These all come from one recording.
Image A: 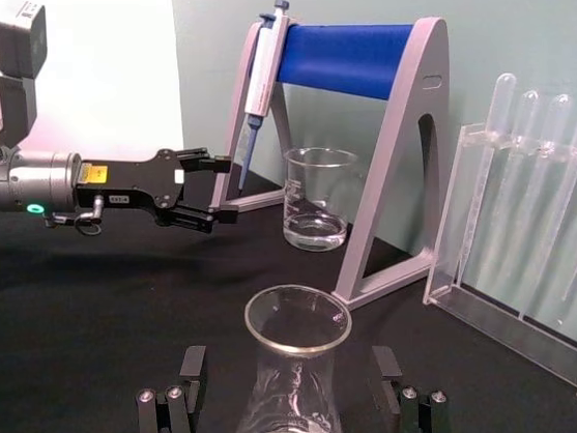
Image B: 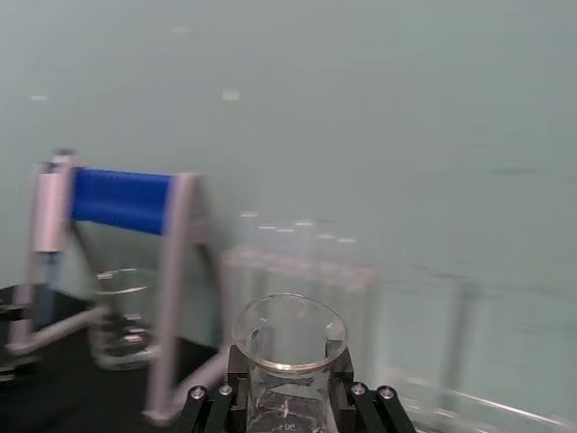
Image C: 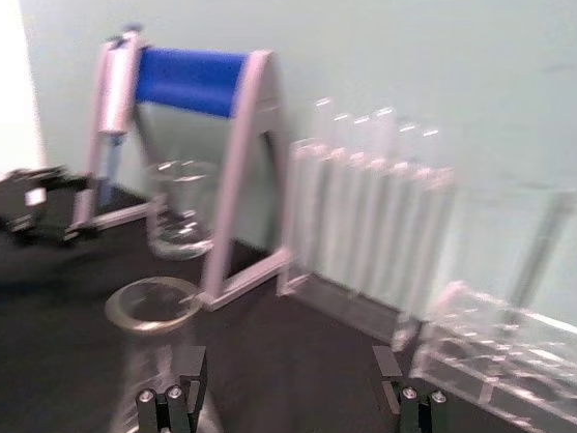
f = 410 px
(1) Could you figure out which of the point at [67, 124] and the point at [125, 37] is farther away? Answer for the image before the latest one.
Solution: Looks like the point at [67, 124].
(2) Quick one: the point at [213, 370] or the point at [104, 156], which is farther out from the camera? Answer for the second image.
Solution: That's the point at [104, 156].
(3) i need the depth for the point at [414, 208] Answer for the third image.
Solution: It's 432 mm away.
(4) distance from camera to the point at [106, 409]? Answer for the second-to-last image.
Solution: Somewhere near 454 mm.
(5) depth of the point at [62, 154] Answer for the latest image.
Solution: Its depth is about 931 mm.
